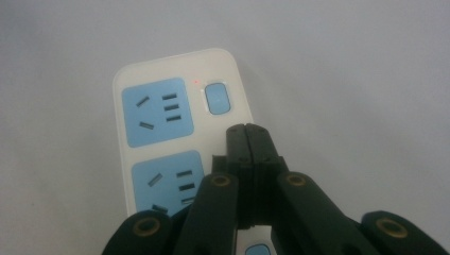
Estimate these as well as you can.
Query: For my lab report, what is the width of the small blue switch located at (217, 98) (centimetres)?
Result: 1.1
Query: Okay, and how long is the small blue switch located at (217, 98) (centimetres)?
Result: 1.8
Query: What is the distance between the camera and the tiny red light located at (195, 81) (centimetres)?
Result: 12.8
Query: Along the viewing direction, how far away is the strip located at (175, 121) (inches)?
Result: 4.7
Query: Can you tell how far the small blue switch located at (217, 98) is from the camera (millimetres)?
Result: 125
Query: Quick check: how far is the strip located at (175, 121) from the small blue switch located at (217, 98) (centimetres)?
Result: 2.5
